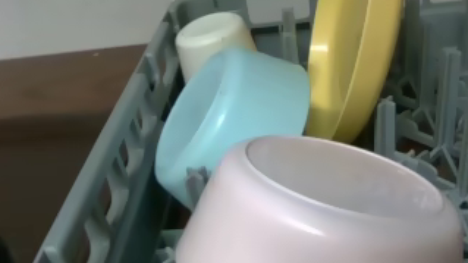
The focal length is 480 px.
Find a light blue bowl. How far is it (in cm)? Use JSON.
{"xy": [242, 102], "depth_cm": 26.0}
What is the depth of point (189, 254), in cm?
18.2
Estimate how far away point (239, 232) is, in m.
0.17
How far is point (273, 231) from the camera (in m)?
0.16
